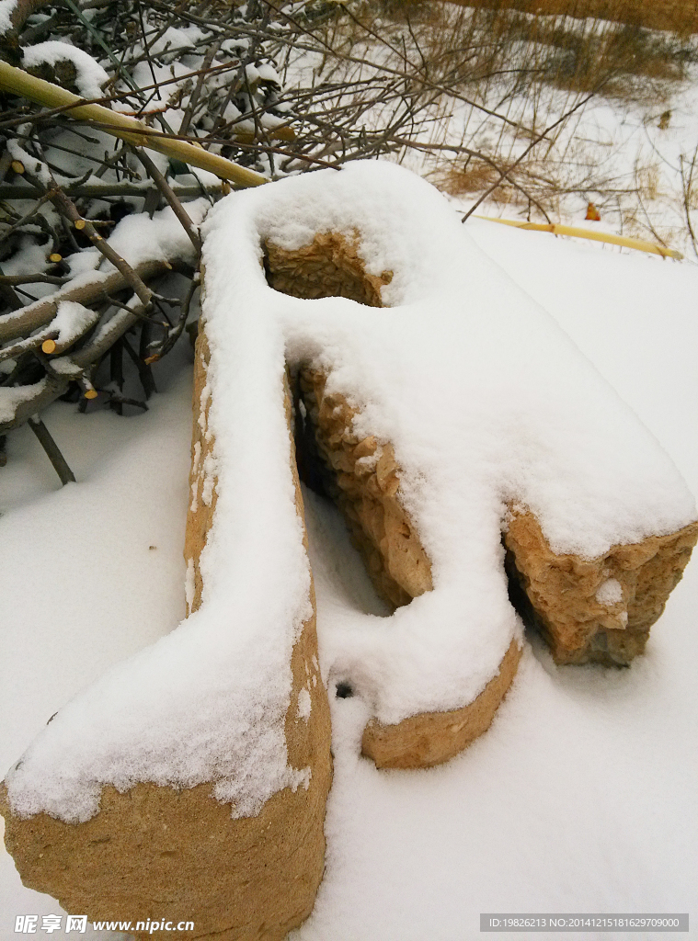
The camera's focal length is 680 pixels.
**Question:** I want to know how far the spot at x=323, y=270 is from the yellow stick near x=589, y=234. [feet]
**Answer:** 4 ft.

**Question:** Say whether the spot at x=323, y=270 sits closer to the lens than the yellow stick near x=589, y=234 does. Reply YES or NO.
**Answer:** YES.

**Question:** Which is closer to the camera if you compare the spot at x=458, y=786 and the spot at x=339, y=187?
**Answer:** The spot at x=458, y=786.

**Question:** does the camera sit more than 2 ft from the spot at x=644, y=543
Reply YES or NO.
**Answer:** YES.

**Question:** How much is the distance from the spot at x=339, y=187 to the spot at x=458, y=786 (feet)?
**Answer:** 4 ft.

